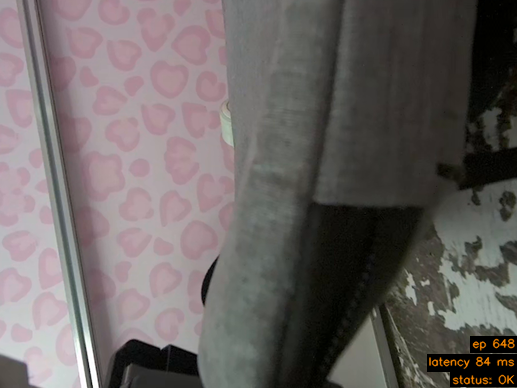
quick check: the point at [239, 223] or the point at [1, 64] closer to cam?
point at [239, 223]
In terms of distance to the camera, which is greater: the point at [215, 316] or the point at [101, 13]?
point at [101, 13]
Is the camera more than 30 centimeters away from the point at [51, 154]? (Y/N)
Y
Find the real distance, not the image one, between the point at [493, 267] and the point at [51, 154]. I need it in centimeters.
69.3
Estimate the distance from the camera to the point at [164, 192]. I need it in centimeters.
74.9
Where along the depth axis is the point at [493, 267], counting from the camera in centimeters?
20.0
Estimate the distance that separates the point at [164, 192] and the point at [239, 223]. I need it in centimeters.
69.5
